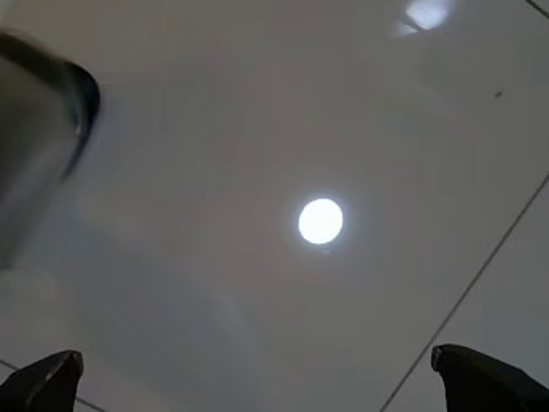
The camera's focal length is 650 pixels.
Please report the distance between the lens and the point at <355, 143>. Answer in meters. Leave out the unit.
0.642
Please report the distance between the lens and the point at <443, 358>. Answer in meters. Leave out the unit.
0.114
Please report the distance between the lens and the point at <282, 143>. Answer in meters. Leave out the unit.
0.625
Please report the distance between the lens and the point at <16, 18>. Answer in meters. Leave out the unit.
0.539
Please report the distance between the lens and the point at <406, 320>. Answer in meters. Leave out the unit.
0.692
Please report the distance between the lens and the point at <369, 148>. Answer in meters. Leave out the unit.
0.646
